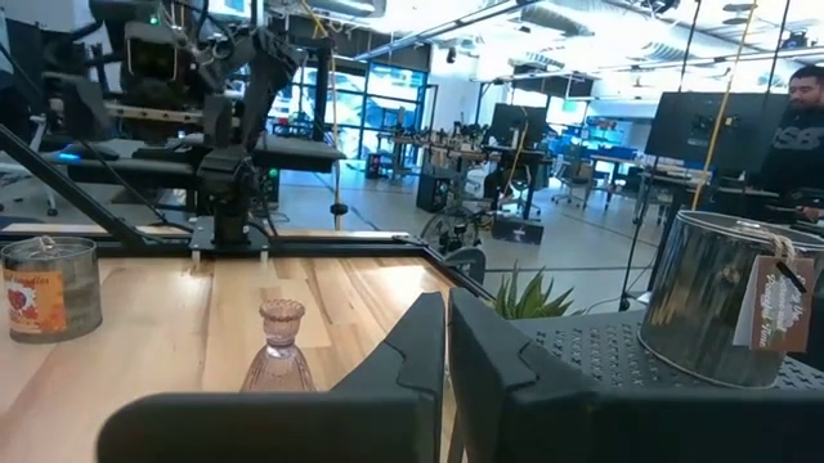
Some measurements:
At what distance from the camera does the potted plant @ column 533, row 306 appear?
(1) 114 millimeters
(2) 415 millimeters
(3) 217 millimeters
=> (2) 415 millimeters
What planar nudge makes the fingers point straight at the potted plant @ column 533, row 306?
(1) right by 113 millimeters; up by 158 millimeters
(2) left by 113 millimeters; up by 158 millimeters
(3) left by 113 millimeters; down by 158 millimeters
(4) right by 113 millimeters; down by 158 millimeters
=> (4) right by 113 millimeters; down by 158 millimeters
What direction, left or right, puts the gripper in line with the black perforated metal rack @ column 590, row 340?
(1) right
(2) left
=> (1) right
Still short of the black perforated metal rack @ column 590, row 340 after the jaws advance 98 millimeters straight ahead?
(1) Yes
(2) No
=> (1) Yes
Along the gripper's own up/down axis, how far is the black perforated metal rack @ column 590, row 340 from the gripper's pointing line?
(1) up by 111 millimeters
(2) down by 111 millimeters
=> (2) down by 111 millimeters
